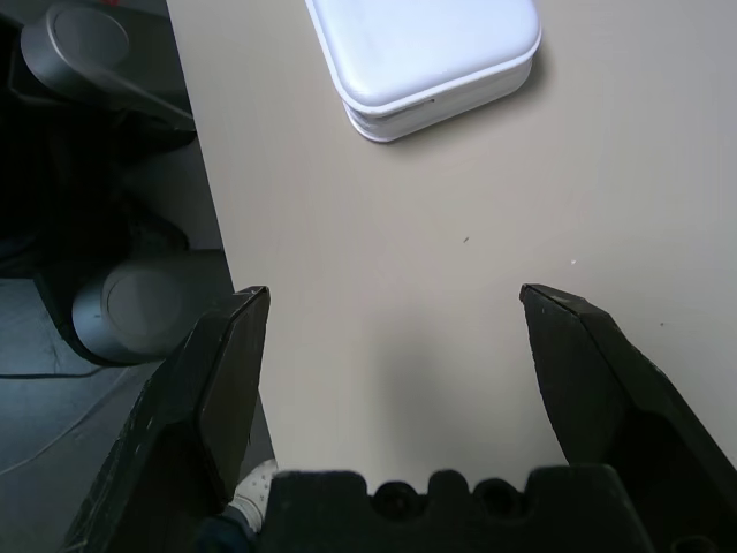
(1) What's the depth to the spot at pixel (417,461)?
Solution: Approximately 7.5 inches
(2) If I'm looking through this camera, how far away is the spot at pixel (473,189)?
Solution: Approximately 7.8 inches
(3) Length of the straight line joining the spot at pixel (114,169) and the spot at pixel (420,128)?
Solution: Approximately 12.0 inches
(4) Let me know the depth of the spot at pixel (645,495).
Solution: Approximately 3.0 inches
(5) Let me know how far beyond the spot at pixel (420,128) the spot at pixel (114,169) sits along the viewing direction.
Solution: Approximately 7.3 inches
(6) Tell me how far into the scene the spot at pixel (671,150) sits, measured from the camera.
Solution: Approximately 7.2 inches
(7) The spot at pixel (245,328): more than 7 inches from the lens or not? Reply YES or NO.
Solution: NO
